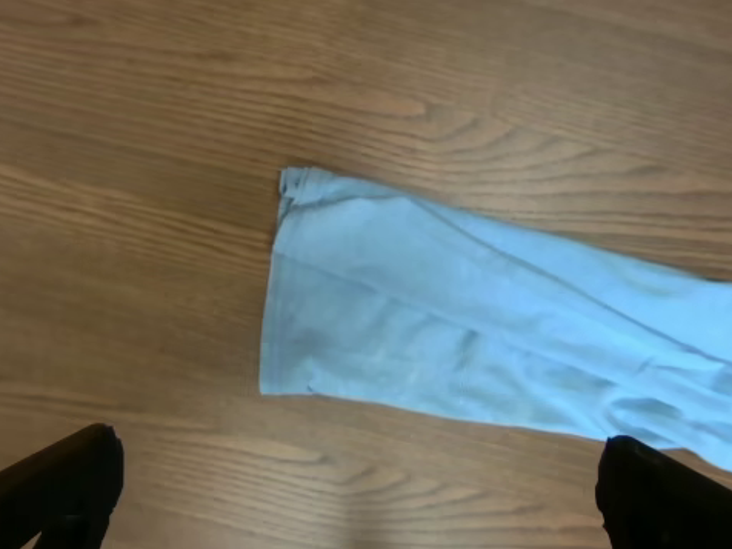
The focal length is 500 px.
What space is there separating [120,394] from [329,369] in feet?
0.557

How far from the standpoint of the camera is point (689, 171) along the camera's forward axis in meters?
0.378

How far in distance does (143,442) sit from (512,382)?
299 millimetres

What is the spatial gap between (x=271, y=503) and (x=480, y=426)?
18.2 cm

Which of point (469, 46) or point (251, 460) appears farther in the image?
point (251, 460)

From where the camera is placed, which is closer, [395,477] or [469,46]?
[469,46]

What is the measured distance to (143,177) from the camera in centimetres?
37.8

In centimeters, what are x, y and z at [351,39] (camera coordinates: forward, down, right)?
(36.7, -17.3, -1.1)

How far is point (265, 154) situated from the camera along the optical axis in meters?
0.376

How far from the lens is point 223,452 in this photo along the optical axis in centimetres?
40.3

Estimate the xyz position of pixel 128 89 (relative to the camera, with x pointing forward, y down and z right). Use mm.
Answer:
(371, -138, -178)

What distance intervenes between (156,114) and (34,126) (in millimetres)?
94

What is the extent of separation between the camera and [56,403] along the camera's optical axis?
39.7 cm

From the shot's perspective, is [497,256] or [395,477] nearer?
[497,256]

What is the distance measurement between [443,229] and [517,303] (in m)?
0.078

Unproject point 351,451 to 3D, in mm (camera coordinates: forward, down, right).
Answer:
(403, 143, -12)

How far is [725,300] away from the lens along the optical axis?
0.372 m

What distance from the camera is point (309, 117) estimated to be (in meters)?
0.373

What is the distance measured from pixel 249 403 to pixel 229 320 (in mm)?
69

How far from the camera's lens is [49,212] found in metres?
0.381

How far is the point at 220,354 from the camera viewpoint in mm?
393
